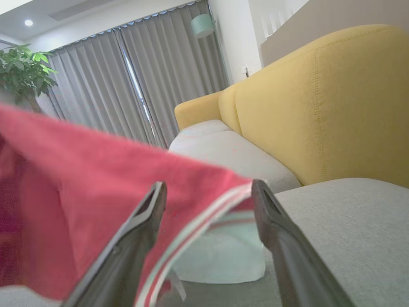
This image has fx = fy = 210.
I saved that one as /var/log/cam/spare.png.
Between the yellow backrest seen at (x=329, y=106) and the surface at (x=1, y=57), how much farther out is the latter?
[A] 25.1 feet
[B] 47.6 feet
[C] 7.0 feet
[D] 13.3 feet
C
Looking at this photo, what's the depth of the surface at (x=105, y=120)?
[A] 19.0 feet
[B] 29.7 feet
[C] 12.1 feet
C
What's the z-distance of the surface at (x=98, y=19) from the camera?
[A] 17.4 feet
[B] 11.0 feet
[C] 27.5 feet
B
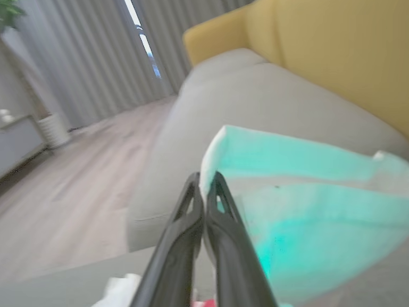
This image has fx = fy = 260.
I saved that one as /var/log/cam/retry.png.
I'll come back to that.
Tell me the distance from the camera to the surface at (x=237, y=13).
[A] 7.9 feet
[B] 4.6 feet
A
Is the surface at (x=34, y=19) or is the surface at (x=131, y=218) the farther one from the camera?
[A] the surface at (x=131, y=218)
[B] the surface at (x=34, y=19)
B
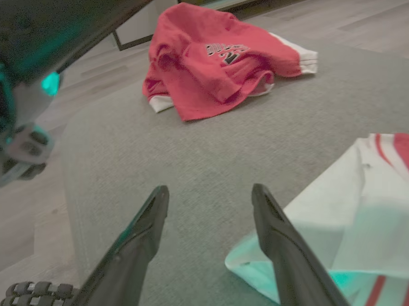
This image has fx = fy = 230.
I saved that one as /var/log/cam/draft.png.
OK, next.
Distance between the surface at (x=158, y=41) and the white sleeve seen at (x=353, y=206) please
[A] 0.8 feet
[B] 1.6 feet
A
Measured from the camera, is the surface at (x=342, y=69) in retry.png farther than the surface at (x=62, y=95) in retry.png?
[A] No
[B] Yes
A
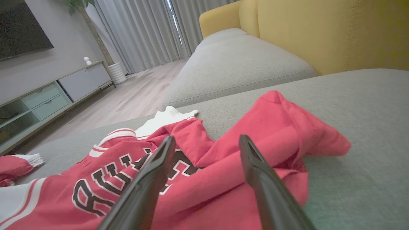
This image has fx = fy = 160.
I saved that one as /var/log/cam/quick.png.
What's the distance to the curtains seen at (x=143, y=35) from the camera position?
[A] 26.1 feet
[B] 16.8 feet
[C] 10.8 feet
C
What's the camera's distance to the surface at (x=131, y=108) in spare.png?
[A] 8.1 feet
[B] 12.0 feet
B
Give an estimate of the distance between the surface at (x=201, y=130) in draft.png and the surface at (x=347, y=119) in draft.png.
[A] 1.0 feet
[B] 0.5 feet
B
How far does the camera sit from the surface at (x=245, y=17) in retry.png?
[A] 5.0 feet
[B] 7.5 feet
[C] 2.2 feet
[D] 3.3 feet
B
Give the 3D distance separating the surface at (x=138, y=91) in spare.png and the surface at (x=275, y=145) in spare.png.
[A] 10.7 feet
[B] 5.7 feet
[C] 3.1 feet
A
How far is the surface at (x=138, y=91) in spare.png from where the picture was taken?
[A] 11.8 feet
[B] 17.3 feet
A
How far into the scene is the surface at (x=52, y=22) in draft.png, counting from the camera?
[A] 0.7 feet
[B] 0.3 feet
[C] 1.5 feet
B
